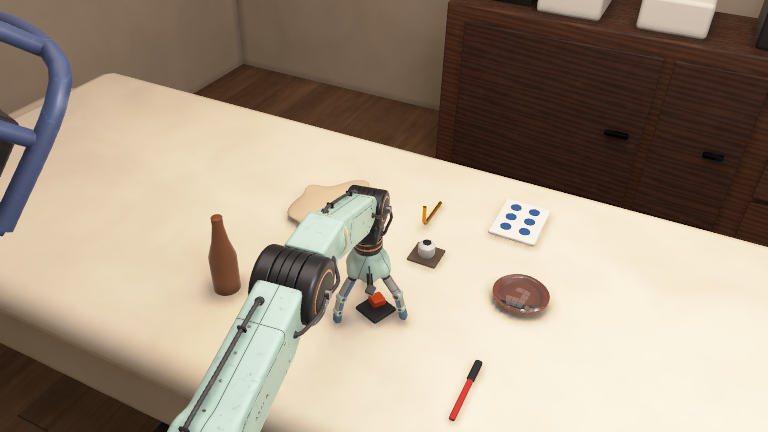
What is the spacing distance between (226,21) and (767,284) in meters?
3.398

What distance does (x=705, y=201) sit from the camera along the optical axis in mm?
2746

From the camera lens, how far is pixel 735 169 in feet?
8.601

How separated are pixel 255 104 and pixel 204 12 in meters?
0.609

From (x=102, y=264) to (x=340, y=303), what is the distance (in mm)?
582

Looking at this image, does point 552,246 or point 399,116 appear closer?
point 552,246

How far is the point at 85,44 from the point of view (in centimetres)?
311.1

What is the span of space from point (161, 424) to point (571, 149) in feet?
6.804

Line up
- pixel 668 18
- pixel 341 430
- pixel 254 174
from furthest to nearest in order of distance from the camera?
pixel 668 18, pixel 254 174, pixel 341 430

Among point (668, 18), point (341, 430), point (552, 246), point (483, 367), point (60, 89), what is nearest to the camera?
point (60, 89)

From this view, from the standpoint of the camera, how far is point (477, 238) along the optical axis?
1605 millimetres

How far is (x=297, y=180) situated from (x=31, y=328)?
73.7cm

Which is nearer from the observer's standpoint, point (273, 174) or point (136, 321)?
point (136, 321)

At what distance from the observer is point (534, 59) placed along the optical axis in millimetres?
2747

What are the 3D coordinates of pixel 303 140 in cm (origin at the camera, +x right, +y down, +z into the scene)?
(-24.3, -22.7, 196.9)

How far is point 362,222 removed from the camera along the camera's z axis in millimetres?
1125

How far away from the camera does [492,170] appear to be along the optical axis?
3.130 m

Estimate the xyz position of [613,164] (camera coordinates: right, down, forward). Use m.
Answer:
(0.997, -0.224, 2.841)

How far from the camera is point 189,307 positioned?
1390 millimetres

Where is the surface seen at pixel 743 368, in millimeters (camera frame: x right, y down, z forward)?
(710, 301, 1291)

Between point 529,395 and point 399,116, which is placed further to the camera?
point 399,116

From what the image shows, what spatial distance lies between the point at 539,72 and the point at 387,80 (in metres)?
1.283

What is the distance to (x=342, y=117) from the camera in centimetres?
372.0
